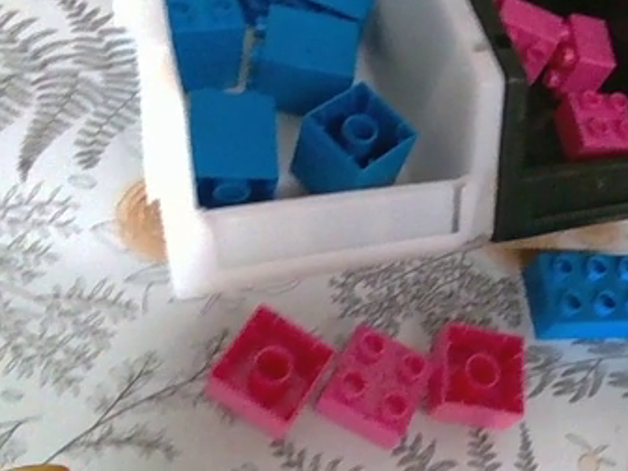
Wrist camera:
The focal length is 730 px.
Query: Can you tell if the black tray at [610, 182] is more than 0.7 m away from the camera? Write 1 for yes and 0 for no.
Result: 0
Query: Along the viewing direction, how far away is pixel [230, 369]? No need to be exact.
Result: About 0.25 m.
Query: depth of pixel [447, 428]
No need to be exact.
Result: About 0.27 m.
Query: Give the depth of pixel [70, 399] relative to the camera. No need to be exact.
Result: About 0.26 m.
Query: Measure pixel [70, 399] to pixel [4, 92], straight line. No need to be exact.
Result: About 0.13 m.
Query: Please tell me the depth of pixel [99, 382] as seen from the camera. No need to be exact.
Result: About 0.26 m.
Query: Tell me how far into the scene pixel [572, 413] sits, measured from the camera. No need to be exact.
Result: About 0.28 m.
Query: What's the camera's distance to pixel [4, 92]? No need to be exact.
Result: About 0.31 m.
